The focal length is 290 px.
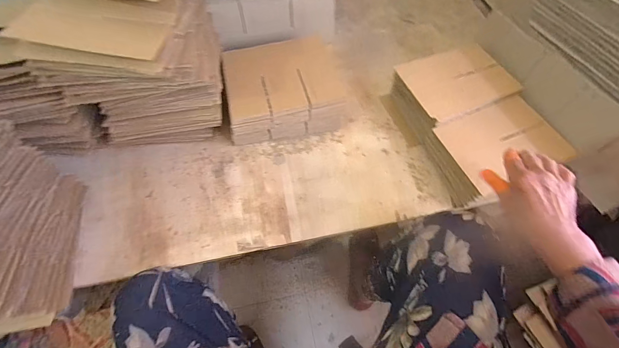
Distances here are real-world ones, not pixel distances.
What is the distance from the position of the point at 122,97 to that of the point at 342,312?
703 millimetres

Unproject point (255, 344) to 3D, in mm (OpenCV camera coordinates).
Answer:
(-133, 422, 725)

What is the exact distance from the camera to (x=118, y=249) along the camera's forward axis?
518 millimetres

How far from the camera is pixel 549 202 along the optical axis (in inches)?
14.05

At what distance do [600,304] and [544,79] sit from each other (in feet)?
1.338

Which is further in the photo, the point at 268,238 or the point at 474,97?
the point at 474,97

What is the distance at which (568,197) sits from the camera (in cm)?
36.2

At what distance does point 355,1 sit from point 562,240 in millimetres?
807

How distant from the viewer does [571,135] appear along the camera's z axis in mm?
520

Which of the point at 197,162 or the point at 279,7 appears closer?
the point at 197,162

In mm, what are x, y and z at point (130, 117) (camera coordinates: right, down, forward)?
(-318, -101, 522)

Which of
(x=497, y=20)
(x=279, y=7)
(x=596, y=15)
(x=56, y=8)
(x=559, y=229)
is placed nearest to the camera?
(x=559, y=229)

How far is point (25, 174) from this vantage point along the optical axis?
437 millimetres

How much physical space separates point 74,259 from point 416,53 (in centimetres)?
81.9

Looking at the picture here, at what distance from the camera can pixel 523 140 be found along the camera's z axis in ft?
1.694

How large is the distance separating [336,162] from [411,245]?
0.708ft

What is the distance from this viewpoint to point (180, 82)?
0.466 m

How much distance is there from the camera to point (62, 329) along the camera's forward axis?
1.732 ft

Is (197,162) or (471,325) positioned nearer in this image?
(471,325)

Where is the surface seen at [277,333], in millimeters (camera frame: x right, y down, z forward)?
(-82, 415, 760)

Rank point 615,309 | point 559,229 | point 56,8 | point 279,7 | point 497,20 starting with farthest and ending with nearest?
point 279,7 > point 497,20 > point 56,8 > point 559,229 > point 615,309

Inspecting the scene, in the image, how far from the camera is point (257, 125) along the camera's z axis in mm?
575

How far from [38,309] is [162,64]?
0.407 metres
